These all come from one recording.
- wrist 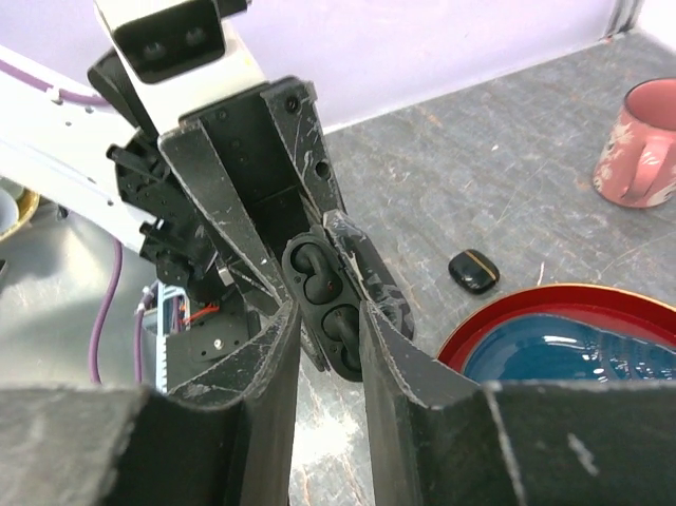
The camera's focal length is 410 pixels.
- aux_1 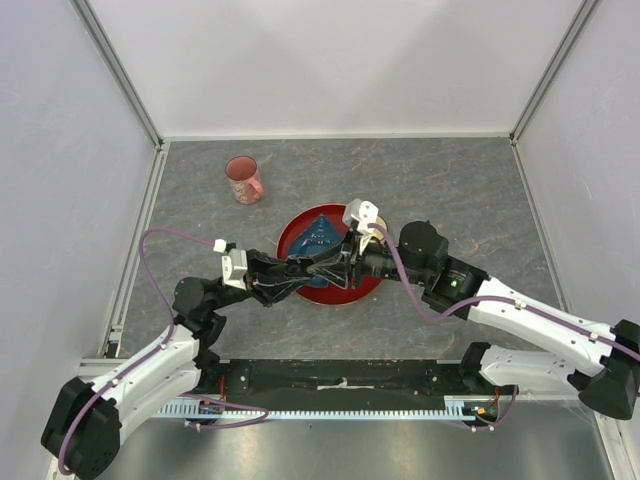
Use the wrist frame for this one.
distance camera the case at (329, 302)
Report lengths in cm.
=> 17.6 cm.
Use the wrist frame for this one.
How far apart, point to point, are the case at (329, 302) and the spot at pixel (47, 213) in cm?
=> 71.8 cm.
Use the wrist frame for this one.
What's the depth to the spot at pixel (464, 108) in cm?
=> 65.0 cm.
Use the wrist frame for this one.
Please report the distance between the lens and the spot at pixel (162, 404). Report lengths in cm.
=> 3.7 cm.
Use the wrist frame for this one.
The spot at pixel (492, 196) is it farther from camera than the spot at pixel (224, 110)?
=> Yes.
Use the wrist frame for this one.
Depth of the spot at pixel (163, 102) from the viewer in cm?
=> 19.2 cm.
